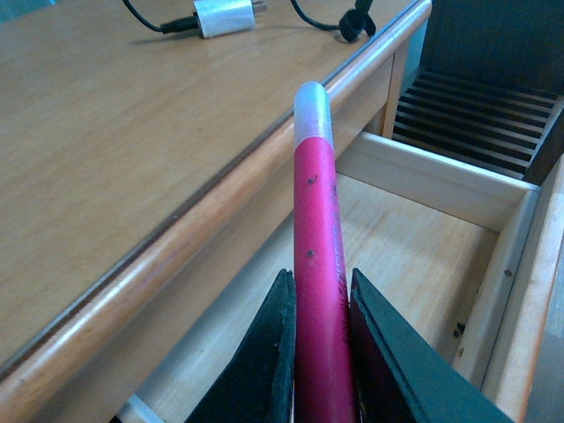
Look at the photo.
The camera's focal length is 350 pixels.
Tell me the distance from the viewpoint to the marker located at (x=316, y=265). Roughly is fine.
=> 4 in.
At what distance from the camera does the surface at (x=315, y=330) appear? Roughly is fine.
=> 3 in.
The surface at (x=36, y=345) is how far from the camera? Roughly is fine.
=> 5 in.
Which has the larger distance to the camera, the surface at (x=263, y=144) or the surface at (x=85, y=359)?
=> The surface at (x=263, y=144).
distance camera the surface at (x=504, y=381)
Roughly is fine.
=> 8 in.
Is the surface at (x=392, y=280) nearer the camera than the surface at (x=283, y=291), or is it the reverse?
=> The surface at (x=283, y=291).
